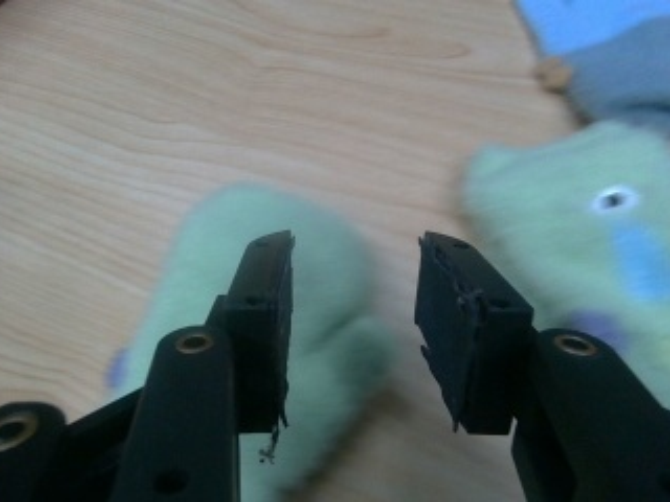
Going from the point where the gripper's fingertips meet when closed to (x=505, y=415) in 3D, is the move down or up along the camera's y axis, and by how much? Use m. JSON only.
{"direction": "down", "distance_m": 0.021}

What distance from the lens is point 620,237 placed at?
13.7 cm

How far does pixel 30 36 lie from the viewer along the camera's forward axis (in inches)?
9.67

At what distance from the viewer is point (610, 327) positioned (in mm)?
129

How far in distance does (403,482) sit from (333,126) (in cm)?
14.0

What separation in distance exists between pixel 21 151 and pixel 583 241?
0.753ft

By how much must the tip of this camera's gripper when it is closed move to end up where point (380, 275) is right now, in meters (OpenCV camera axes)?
(0.013, 0.002, 0.048)

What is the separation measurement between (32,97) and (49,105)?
0.014m

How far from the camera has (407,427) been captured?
13.5cm

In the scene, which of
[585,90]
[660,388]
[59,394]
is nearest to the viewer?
[660,388]

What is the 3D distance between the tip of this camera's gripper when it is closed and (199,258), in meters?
0.053

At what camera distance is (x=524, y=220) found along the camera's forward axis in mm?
145

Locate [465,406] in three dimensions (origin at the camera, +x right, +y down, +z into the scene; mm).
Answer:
(21, 26, 76)

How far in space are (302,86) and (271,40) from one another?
0.041 m

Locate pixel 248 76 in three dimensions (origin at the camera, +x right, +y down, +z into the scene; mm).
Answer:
(-42, -85, 218)

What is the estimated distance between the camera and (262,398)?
7.5 cm

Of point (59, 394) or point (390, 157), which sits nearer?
point (59, 394)

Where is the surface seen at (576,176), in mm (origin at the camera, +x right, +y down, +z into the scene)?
(77, -24, 148)

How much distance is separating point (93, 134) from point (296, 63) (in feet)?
0.333

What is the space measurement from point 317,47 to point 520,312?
19.5cm

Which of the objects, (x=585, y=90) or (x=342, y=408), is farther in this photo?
(x=585, y=90)

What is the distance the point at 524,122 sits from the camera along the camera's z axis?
0.194 m

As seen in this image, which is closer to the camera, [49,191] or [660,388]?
[660,388]

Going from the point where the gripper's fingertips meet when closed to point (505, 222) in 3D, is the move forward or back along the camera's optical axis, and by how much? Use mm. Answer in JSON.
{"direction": "forward", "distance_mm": 35}

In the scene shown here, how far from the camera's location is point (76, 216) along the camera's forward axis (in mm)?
180

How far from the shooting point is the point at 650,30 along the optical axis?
201mm

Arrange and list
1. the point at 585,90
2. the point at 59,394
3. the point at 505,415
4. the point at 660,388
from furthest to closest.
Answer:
the point at 585,90, the point at 59,394, the point at 660,388, the point at 505,415
